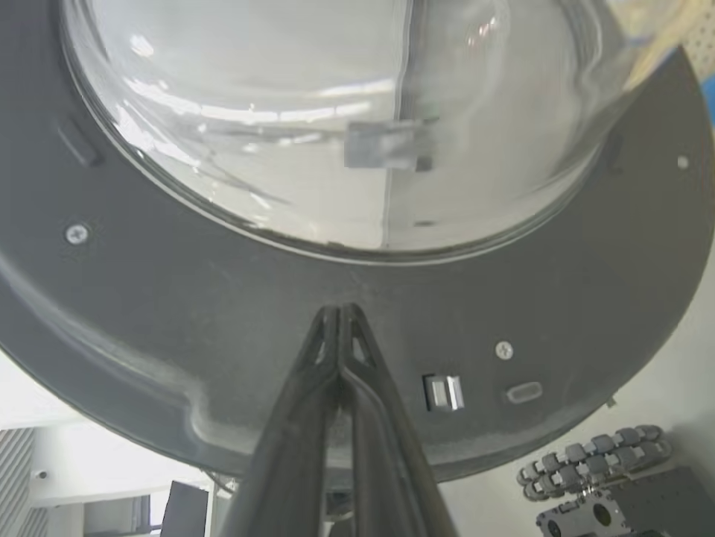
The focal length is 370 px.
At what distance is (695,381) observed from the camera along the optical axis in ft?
1.493

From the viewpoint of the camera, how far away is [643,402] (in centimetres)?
51.6

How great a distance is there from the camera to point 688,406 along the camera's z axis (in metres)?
0.456

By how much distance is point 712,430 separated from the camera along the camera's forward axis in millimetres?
426

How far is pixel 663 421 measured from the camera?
1.560ft

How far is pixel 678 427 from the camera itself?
46.3 cm

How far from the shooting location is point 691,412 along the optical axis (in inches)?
17.80
